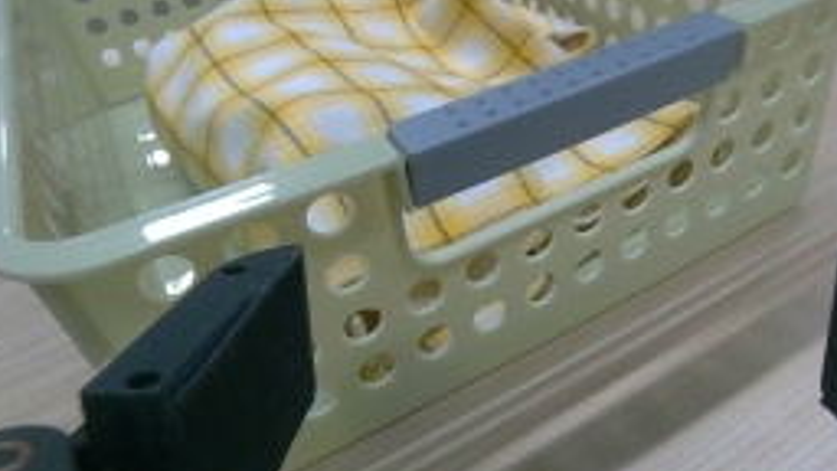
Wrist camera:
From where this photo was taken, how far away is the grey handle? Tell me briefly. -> I'd estimate 5 inches.
